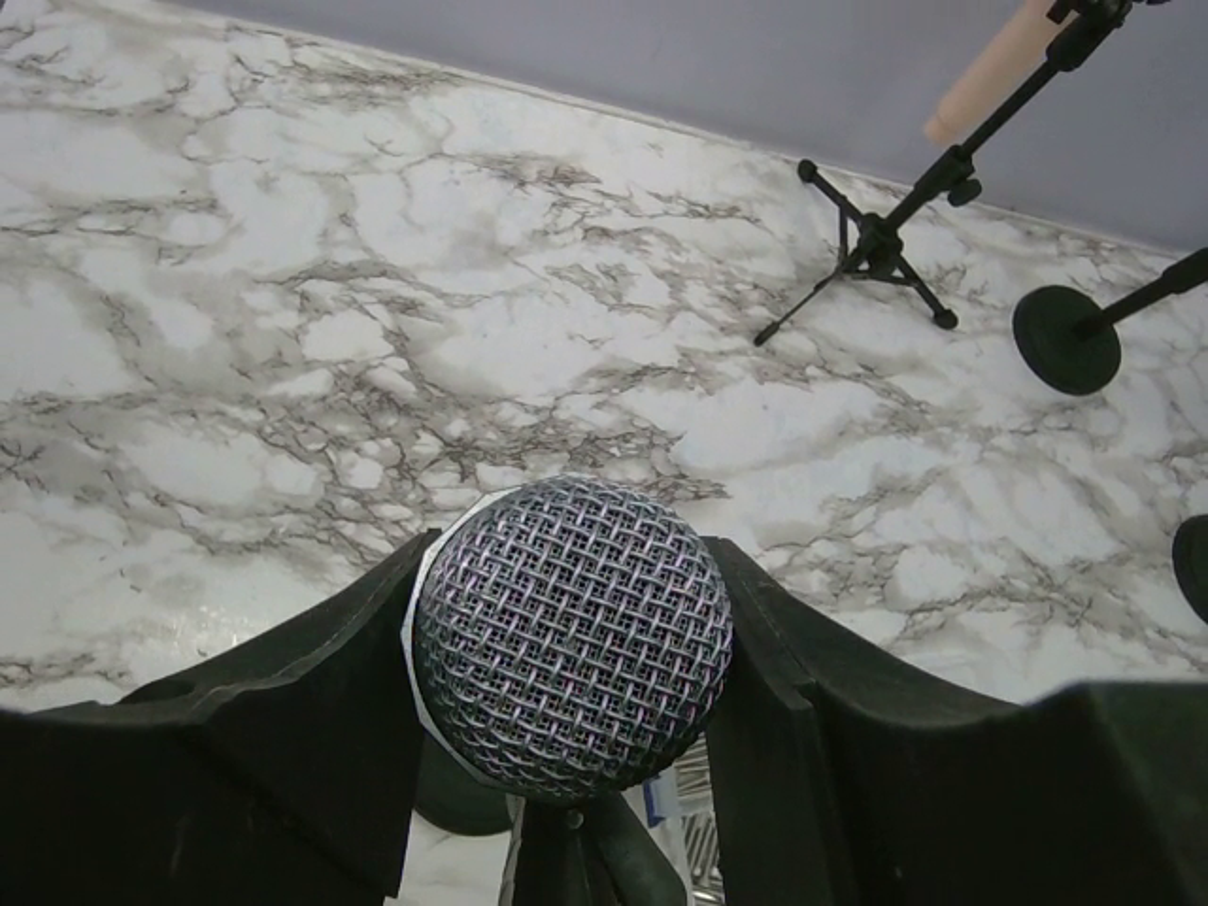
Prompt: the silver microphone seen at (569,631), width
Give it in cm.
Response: 5 centimeters

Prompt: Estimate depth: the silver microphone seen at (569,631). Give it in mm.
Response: 106 millimeters

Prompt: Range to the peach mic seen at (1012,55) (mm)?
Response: 497 millimeters

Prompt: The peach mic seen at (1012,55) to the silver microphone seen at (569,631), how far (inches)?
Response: 22 inches

